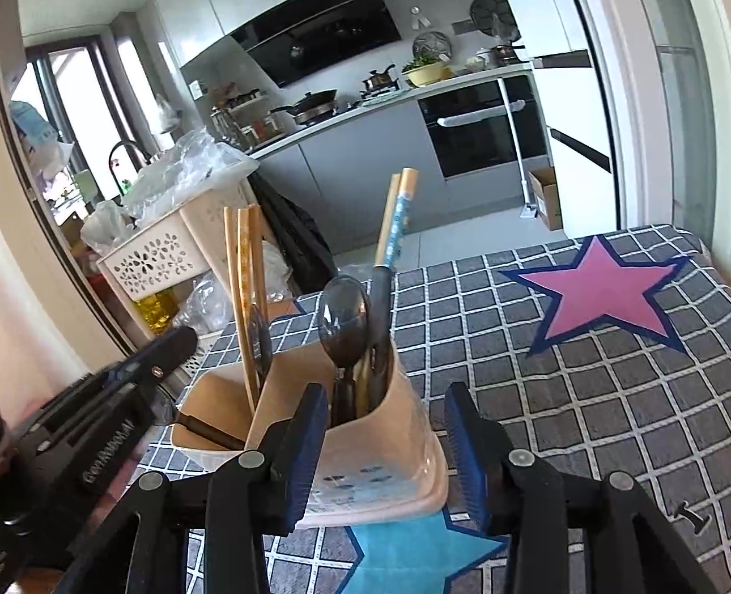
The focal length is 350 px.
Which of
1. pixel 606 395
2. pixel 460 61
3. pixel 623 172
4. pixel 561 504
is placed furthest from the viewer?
pixel 460 61

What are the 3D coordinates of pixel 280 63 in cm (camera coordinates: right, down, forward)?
(-57.0, -151.2, 184.3)

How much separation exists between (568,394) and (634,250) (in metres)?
0.245

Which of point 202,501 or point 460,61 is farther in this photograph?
point 460,61

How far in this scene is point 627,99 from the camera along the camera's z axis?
28.2 centimetres

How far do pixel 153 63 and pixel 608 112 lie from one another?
256.4 centimetres

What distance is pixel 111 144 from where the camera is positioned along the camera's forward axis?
5.325 feet

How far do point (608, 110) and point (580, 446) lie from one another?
426 millimetres

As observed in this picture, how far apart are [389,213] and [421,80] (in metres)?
1.830

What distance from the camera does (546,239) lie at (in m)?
1.441

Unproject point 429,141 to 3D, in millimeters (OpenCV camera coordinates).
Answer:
(323, -811, 1667)

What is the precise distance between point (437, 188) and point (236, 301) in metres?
1.760

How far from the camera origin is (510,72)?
135.2 centimetres

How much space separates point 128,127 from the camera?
5.683 ft

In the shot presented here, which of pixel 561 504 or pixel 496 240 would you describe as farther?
pixel 496 240

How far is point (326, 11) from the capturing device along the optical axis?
1.532 meters

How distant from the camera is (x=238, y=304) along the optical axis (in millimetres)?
225

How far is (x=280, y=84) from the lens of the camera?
6.470 feet

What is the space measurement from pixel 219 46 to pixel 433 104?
1.476 meters

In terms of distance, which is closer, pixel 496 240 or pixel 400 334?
pixel 400 334

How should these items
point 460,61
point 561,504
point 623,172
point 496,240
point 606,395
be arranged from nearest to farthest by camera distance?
point 561,504 → point 606,395 → point 623,172 → point 496,240 → point 460,61

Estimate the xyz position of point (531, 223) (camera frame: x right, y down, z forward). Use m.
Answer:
(0.835, -0.378, 1.601)

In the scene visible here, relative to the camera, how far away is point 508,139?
1.574 meters
